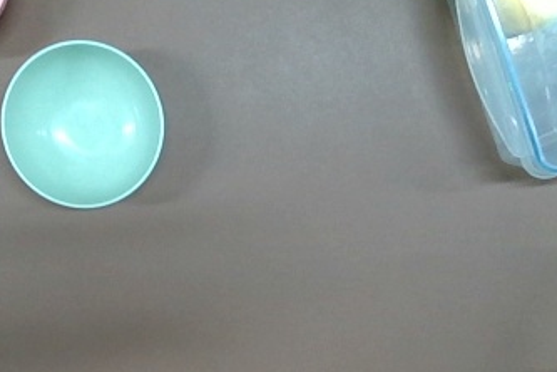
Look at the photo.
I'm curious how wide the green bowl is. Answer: roughly 134 mm
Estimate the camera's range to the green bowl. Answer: Depth: 568 mm.
